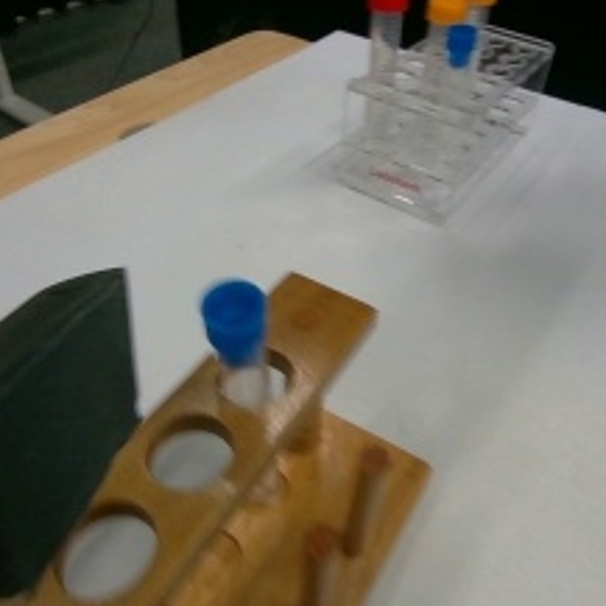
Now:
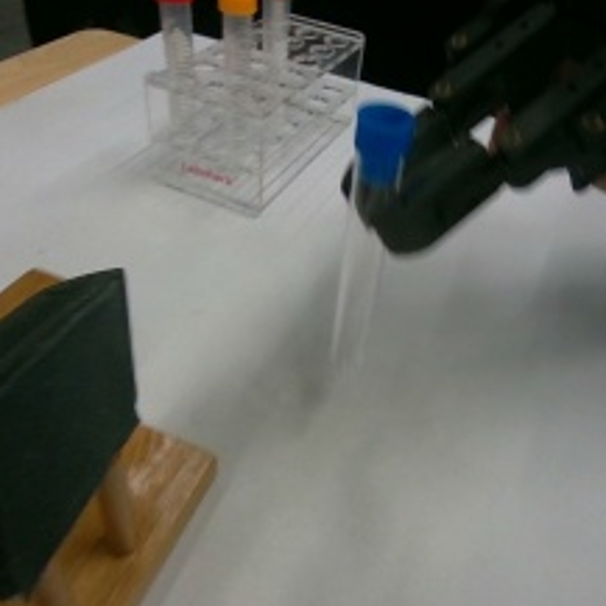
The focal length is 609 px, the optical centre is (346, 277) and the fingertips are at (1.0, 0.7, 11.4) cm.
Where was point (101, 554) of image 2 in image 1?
[335, 551]
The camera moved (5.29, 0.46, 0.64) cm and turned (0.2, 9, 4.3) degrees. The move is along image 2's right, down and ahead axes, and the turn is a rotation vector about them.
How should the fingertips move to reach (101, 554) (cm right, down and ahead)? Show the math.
Match in image 1: (335, 551)
Lens distortion: small
Without the rotation = (335, 551) rotated by (-0.2, -9, -4.3) degrees = (259, 561)
Shift in x = 259 − 101 = 158 px
Pixels from centre = 259 − 346 = -87 px
Depth = (focal length × move right − pixels from centre × move ahead) / shift = (609 × 5.29 − (-87) × 0.64) / 158 = (3221.61 − (-55.68)) / 158 = 3277.29 / 158 = 20.7 cm
Right of the camera = (x − centre x) × depth / focal length = (101 − 346) × 20.7 / 609 = -8.3 cm
Down from the camera = (y − centre y) × depth / focal length = (554 − 277) × 20.7 / 609 = 9.4 cm
From the fingertips = (right, down, depth) − fingertips = (-8.3, 9.4, 20.7) − (1.0, 0.7, 11.4) = (-9.3, 8.7, 9.3) cm
Between the fingers? no
